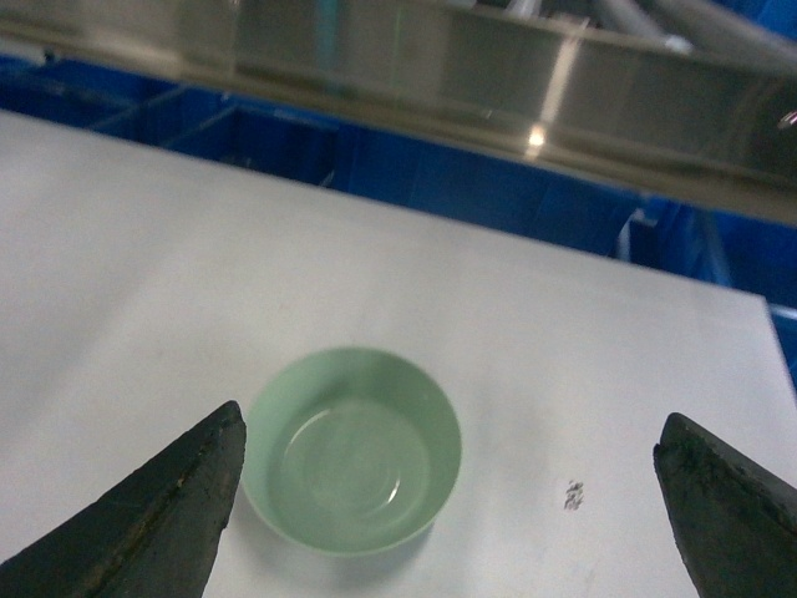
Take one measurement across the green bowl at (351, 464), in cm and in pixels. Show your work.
Real span ≈ 11.8 cm
Edge pixels: (344, 555), (362, 348)
Apparent span = √((362 − 344)² + (555 − 348)²) = 208 px
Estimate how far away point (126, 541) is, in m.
0.066
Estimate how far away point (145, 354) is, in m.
0.351
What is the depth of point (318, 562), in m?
0.274
